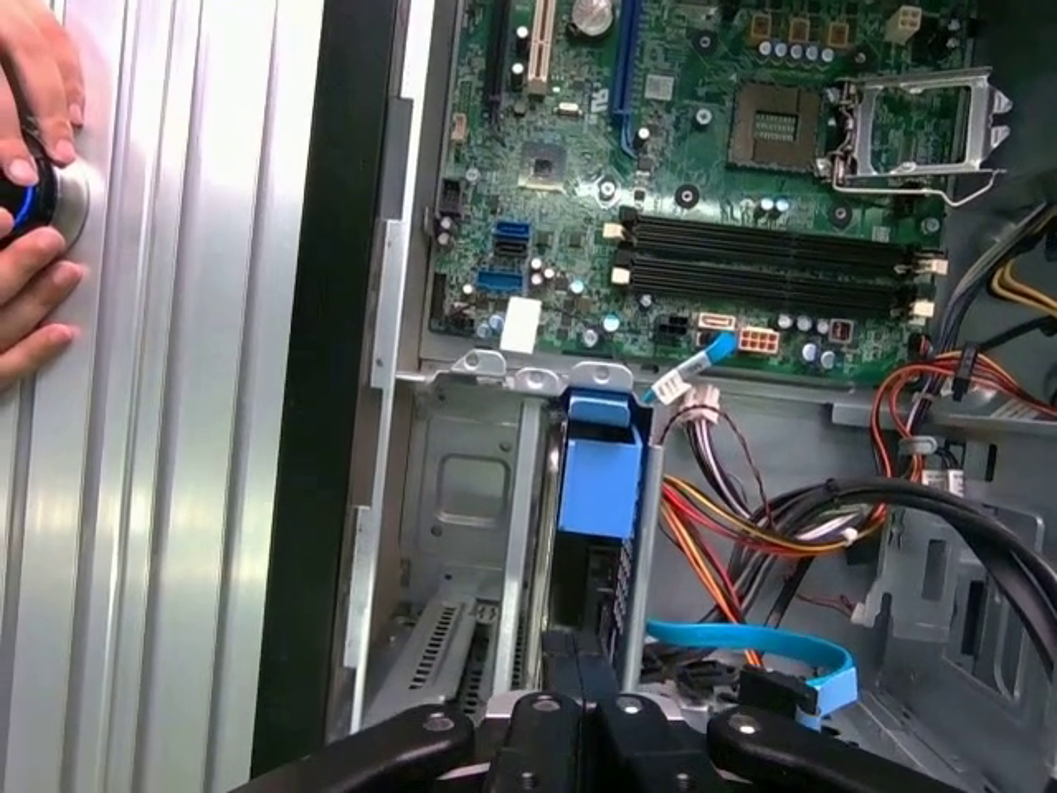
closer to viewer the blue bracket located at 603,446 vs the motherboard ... blue bracket
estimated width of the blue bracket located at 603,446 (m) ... 0.022
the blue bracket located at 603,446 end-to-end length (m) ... 0.040
